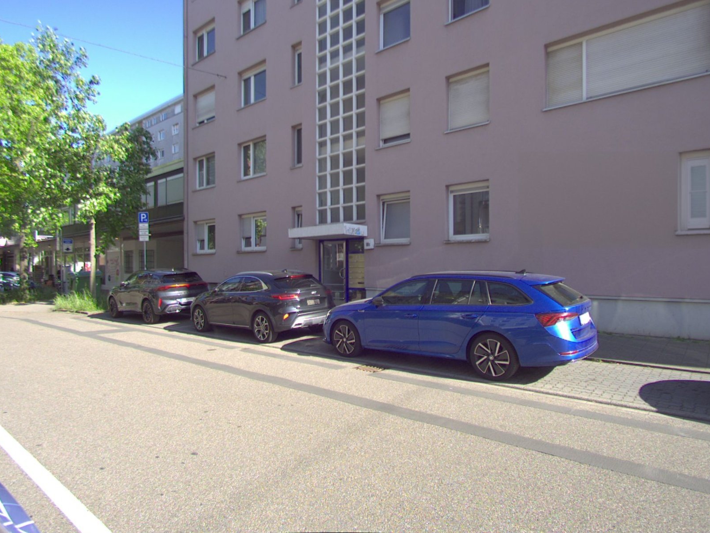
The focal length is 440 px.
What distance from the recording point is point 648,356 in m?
7.13

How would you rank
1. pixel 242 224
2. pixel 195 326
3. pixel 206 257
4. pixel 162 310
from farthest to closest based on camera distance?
1. pixel 206 257
2. pixel 242 224
3. pixel 162 310
4. pixel 195 326

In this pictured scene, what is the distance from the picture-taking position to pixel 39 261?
134 ft

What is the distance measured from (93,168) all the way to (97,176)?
32 centimetres

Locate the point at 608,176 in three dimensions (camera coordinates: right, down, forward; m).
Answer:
(5.32, -1.85, 9.51)

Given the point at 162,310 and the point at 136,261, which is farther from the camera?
the point at 136,261

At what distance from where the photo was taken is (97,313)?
16296 mm

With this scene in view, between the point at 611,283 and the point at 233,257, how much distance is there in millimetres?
12979

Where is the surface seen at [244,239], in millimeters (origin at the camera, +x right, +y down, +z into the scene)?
(-4406, -1051, 17505)

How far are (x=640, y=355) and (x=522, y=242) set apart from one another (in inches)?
144

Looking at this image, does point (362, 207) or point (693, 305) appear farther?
point (362, 207)

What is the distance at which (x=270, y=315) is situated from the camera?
9251mm

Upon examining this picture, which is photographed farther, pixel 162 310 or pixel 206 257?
pixel 206 257

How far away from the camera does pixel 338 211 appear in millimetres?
15400

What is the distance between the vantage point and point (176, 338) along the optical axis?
1052 centimetres

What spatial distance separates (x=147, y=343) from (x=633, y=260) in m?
10.2

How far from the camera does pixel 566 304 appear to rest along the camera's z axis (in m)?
5.80

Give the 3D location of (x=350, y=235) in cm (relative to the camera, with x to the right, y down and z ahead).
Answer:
(-15, -86, 1259)

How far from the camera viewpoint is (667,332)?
8.57 metres

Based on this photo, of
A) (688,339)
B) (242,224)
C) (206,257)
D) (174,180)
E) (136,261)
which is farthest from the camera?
(136,261)

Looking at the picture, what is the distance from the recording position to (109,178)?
19.0 meters

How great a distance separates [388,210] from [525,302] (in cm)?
761

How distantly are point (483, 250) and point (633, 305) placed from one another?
326 centimetres
